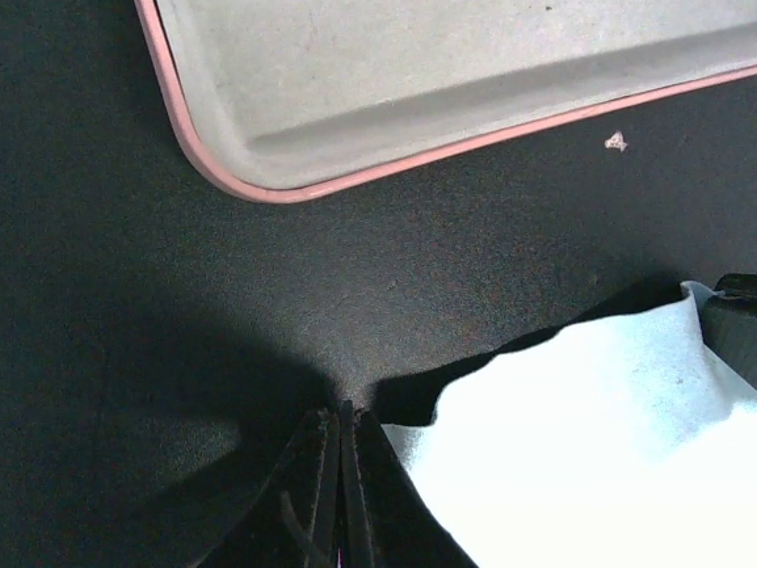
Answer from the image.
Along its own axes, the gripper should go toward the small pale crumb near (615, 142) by 0.062 m right and 0.044 m up.
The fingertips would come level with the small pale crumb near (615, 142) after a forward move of 0.046 m.
